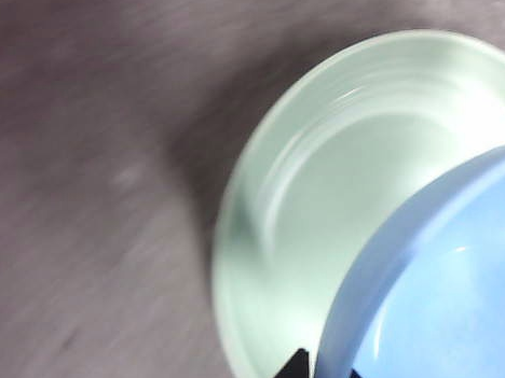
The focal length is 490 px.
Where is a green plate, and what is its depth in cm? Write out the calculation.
Pixel: (404, 105)
Opposite edges: (214, 303), (491, 46)
Apparent size = √((491 − 214)² + (303 − 46)²) = 378 px
Physical size ≈ 17.2 cm
Depth = focal length × physical size ÷ apparent size = 490 × 17.2 ÷ 378 = 22.3 cm
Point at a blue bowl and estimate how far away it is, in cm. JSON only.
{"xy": [493, 311], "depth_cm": 16.3}
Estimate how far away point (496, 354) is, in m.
0.17
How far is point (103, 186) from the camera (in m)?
0.20
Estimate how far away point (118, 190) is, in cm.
20.5
